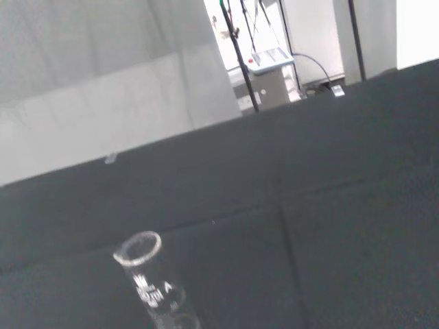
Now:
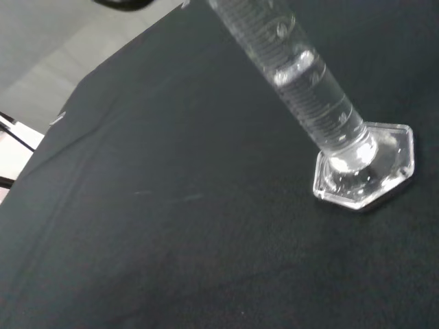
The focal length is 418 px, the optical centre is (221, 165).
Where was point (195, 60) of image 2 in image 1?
[112, 238]
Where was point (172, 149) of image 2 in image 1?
out of view
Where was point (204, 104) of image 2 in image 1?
[115, 297]
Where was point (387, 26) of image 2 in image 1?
[265, 291]
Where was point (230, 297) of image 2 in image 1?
out of view
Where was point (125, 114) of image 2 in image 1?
[32, 270]
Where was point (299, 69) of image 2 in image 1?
out of view
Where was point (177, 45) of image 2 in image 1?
[96, 208]
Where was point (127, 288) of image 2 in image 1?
out of view
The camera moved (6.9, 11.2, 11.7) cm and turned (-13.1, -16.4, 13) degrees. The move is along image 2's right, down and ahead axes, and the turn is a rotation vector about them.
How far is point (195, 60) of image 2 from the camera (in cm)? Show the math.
In image 1: (112, 238)
Lens distortion: small
Corrected for the turn = (112, 238) rotated by (13.1, 16.4, -13) degrees = (242, 149)
Parallax in y = 149 - 60 = 89 px
Pixels from centre = 149 - 165 = -16 px
Depth = (focal length * move down - pixels from centre * move ahead) / parallax = (418 * 11.2 - (-16) * 11.7) / 89 = (4681.6 - (-187.2)) / 89 = 4868.8 / 89 = 54.7 cm
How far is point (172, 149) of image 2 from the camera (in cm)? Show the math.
In image 1: out of view, so can't triangulate
Depth by eye: about 42.1 cm
